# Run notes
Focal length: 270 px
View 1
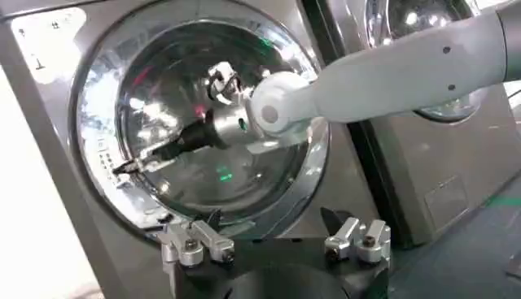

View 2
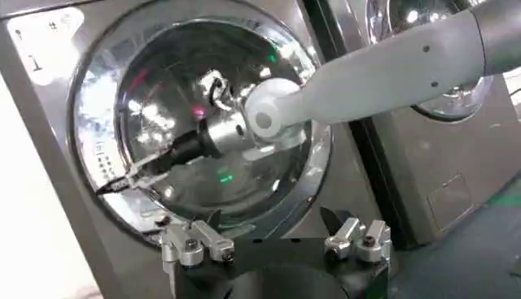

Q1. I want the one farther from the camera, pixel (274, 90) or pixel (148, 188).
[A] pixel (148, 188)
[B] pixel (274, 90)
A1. [A]

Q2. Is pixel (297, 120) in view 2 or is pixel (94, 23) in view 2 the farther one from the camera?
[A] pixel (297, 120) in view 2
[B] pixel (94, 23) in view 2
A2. [B]

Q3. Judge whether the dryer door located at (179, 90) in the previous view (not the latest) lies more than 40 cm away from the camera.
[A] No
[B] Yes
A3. [B]

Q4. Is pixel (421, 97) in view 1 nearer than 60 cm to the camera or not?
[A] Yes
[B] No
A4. [A]

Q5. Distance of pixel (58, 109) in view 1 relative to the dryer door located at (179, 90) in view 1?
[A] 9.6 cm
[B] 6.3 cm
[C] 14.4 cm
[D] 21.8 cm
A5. [D]

